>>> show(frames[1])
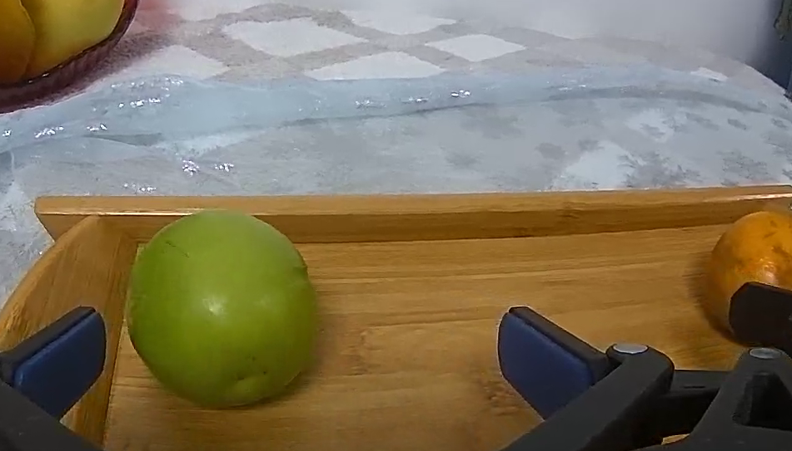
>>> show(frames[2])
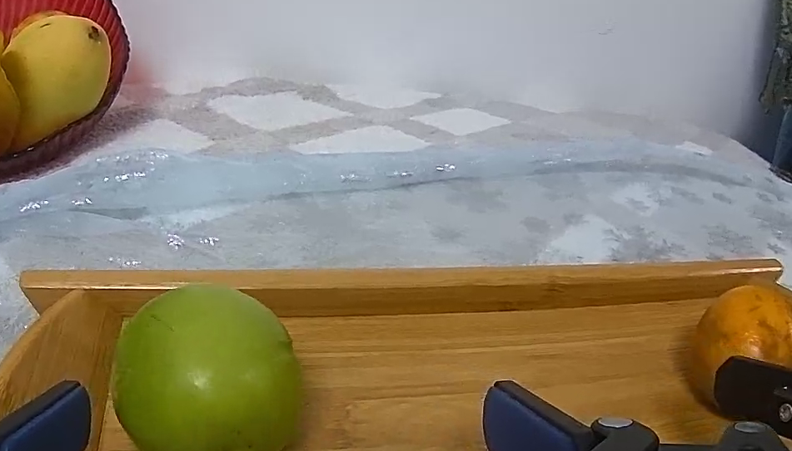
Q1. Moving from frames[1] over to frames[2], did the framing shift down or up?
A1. Up.

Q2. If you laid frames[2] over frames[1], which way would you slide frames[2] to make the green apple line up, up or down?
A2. Up.

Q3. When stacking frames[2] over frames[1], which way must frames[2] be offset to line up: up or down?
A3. Up.

